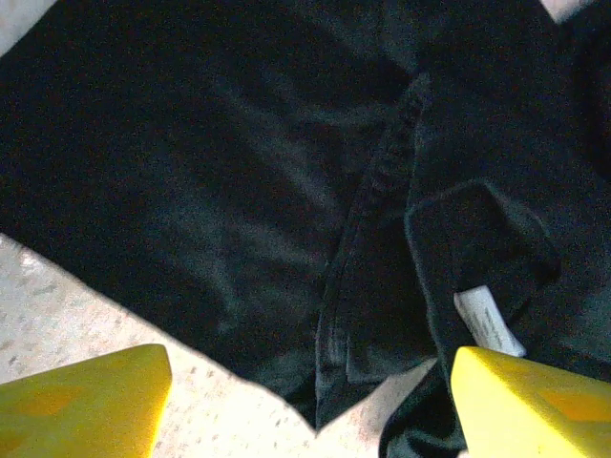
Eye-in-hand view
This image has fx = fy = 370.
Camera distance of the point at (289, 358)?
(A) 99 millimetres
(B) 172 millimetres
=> B
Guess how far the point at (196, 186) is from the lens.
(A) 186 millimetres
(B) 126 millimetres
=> B
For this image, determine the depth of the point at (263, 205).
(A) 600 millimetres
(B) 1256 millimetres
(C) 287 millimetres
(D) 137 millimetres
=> D
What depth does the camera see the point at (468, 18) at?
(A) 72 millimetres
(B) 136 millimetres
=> B
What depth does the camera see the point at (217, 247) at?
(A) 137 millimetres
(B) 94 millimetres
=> A
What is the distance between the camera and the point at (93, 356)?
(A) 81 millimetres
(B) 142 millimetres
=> B
